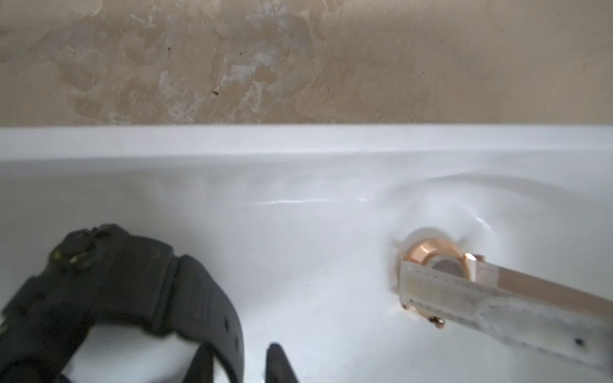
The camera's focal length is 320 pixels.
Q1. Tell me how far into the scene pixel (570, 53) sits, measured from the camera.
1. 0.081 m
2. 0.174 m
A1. 2.

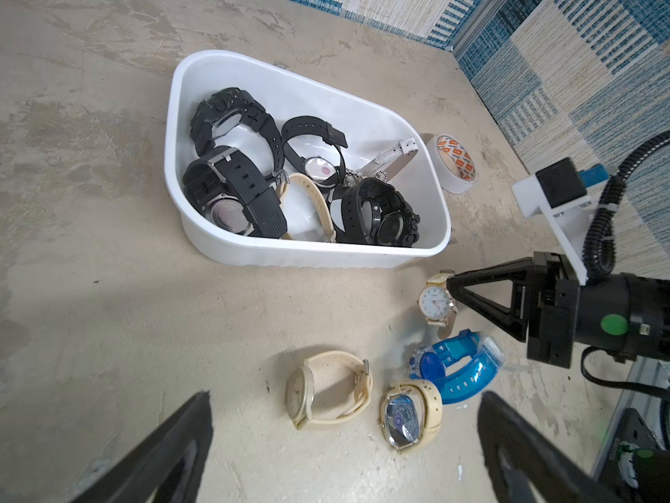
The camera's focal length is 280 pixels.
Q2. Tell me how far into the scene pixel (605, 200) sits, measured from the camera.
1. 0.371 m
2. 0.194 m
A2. 2.

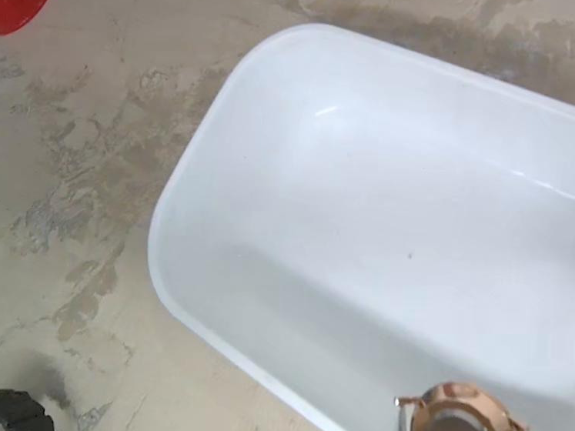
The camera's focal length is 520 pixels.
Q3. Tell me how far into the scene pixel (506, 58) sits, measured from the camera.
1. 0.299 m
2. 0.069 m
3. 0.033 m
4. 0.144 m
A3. 1.

